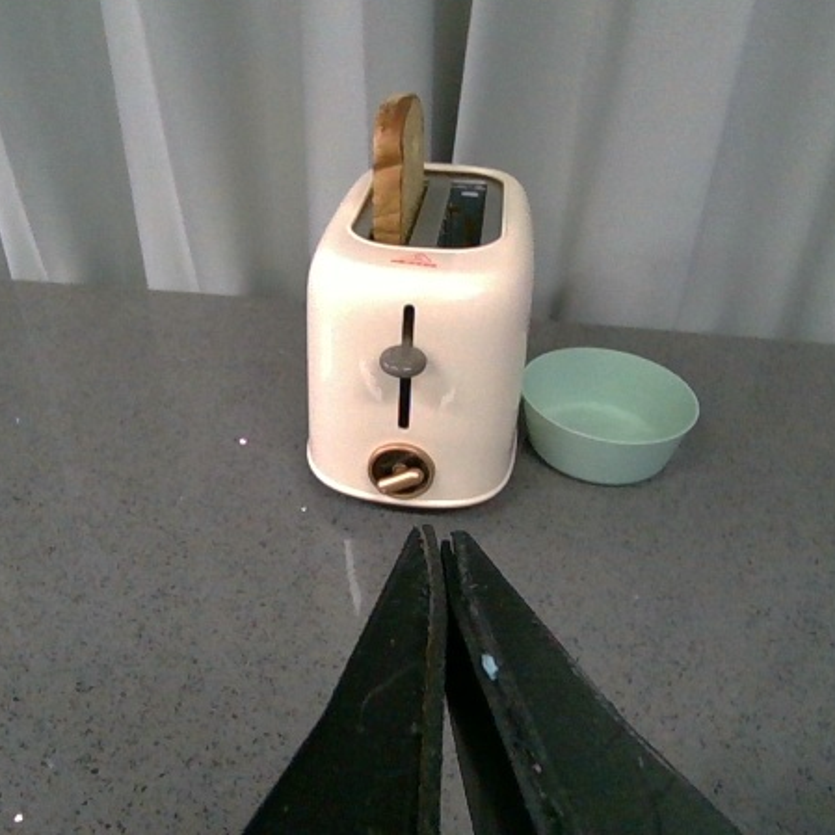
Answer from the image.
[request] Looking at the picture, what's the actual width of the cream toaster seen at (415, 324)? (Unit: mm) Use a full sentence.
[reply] Width-wise, the cream toaster seen at (415, 324) comes in at 121 millimetres.
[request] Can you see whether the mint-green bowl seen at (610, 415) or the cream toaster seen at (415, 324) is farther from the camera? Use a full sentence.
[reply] Between the mint-green bowl seen at (610, 415) and the cream toaster seen at (415, 324), the one lying at greater depth is the mint-green bowl.
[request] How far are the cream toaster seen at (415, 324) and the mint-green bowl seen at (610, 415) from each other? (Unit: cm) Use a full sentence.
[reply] The real-world distance between the cream toaster seen at (415, 324) and the mint-green bowl seen at (610, 415) is approximately 23.8 centimetres.
